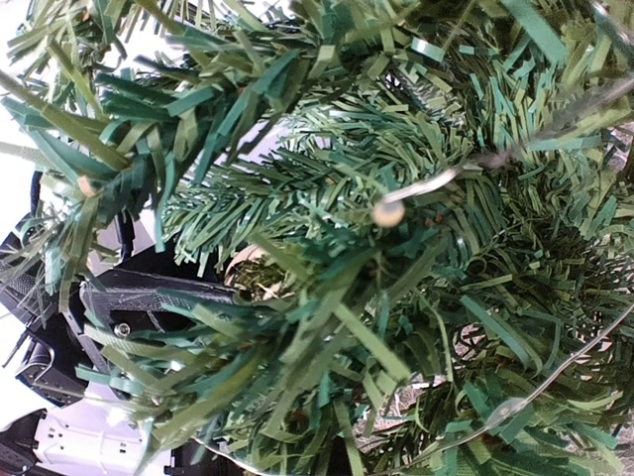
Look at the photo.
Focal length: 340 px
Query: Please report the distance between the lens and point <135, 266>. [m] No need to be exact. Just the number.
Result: 0.14
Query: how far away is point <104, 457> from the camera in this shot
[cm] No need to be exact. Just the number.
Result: 33
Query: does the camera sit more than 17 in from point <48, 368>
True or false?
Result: false
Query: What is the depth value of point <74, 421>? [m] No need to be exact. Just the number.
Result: 0.33
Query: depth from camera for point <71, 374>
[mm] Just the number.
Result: 206
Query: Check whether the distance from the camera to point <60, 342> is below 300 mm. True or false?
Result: true
